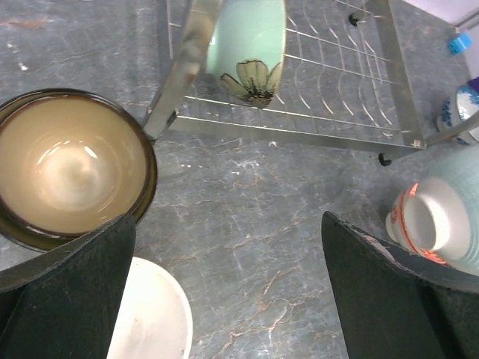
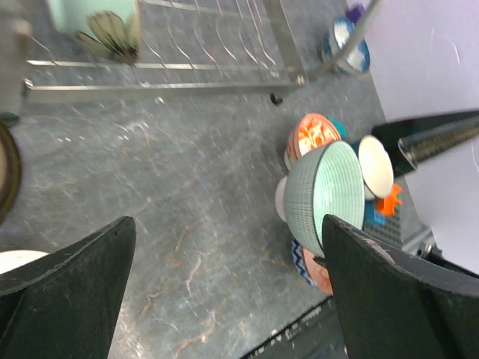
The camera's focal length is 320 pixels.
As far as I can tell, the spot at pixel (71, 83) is 336 mm from the camera.
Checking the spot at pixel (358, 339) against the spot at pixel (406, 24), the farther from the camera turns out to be the spot at pixel (406, 24).
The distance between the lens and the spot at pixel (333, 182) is 333 mm.
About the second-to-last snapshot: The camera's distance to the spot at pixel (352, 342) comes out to 113 mm.
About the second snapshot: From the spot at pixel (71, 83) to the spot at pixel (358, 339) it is 352 mm.
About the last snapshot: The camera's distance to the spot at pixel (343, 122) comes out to 653 mm.
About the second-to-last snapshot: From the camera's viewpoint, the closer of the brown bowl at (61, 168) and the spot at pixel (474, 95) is the brown bowl at (61, 168).
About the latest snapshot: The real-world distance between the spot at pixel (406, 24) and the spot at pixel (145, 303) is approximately 790 mm.
